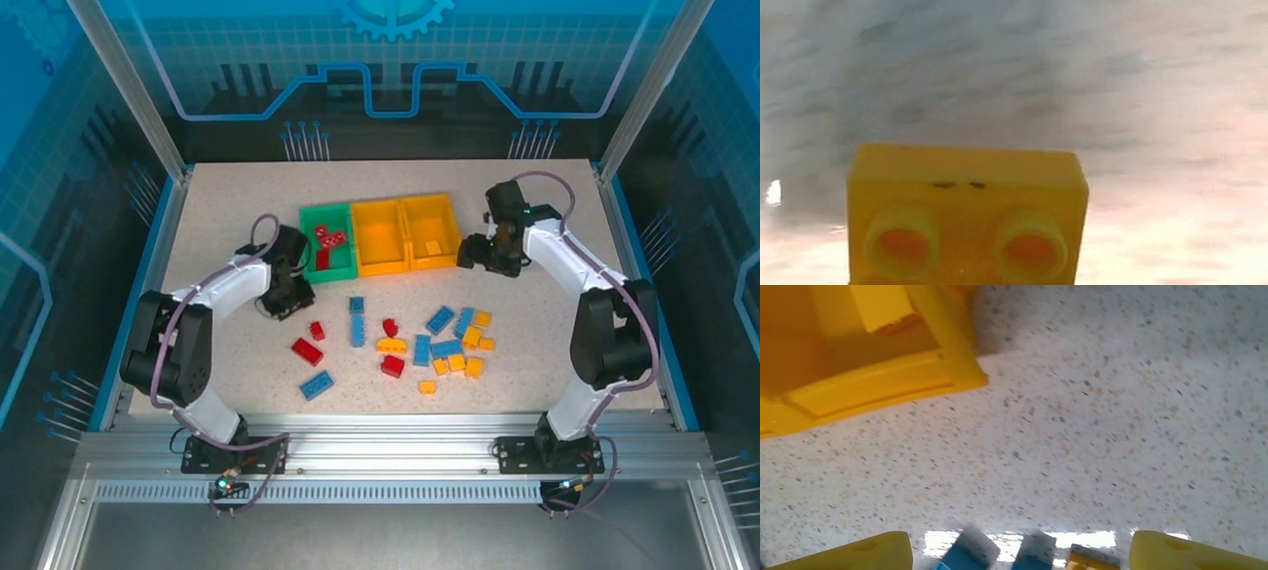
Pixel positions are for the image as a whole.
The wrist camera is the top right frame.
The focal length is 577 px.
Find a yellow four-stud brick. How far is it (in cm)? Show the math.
Pixel: (967, 217)
Endpoints: (849, 255), (1077, 264)
Apparent size = √((1077 - 849)² + (264 - 255)²) = 228 px
Real size ≈ 3.1 cm
Distance = focal length × real size / apparent size = 577 × 3.1 / 228 = 7.8 cm
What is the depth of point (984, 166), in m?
0.08
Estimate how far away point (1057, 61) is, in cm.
10.0
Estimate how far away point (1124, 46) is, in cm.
10.0
